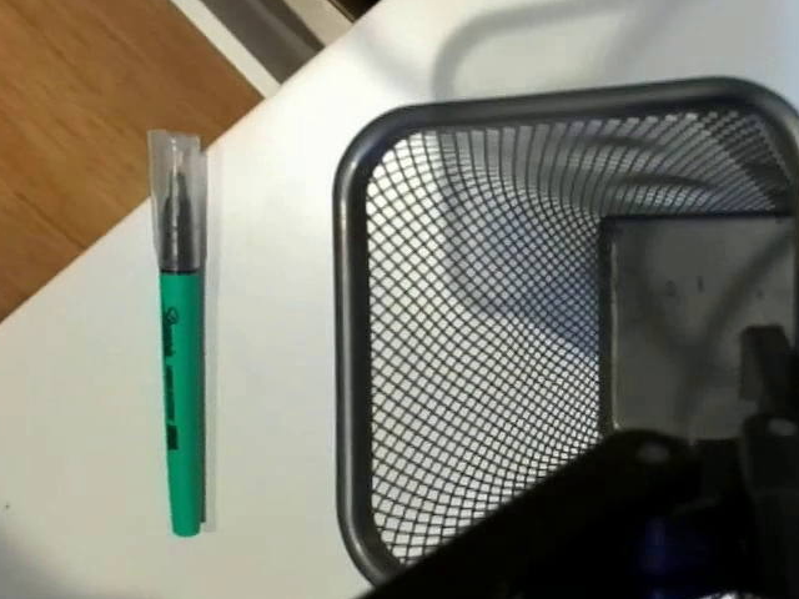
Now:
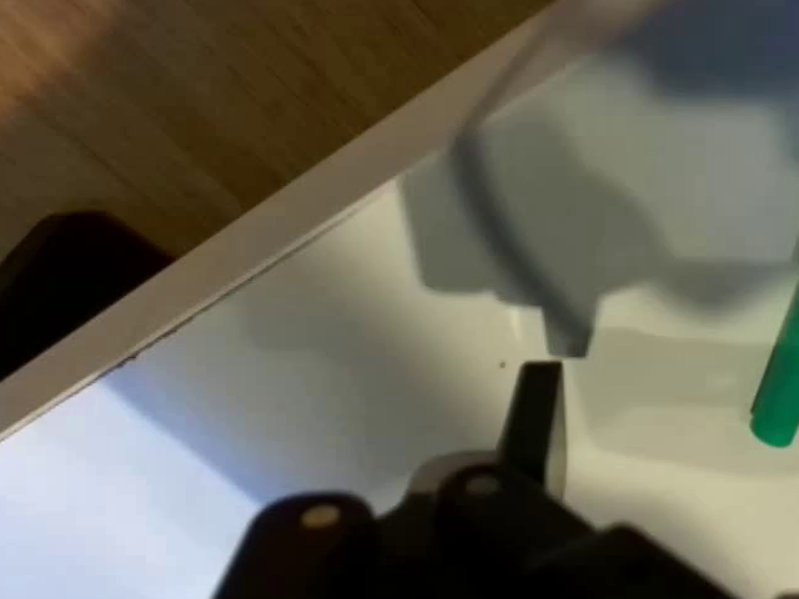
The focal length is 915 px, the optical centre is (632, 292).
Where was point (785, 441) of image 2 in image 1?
[192, 530]
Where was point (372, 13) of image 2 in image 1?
hidden
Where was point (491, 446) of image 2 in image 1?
[16, 572]
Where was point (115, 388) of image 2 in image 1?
out of view
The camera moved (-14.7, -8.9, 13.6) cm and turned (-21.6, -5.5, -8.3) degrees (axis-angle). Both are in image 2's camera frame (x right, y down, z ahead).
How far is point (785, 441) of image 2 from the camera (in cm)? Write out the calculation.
Same point in image 1: (192, 530)
Lens distortion: small
With the camera's turn undone = (192, 530) rotated by (21.6, 5.5, 8.3) degrees = (297, 122)
Disparity in x = 297 − 785 = -488 px
Pixels from centre = 297 − 632 = -335 px
Depth = (focal length × move right − pixels from centre × move ahead) ÷ disparity = (915 × (-14.7) − (-335) × 13.6) ÷ (-488) = (-13450.5 − (-4556)) ÷ (-488) = -8894.5 ÷ (-488) = 18.2 cm
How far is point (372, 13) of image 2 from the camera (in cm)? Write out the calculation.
Same point in image 1: hidden, so can't triangulate
Depth by eye ≈ 89.7 cm
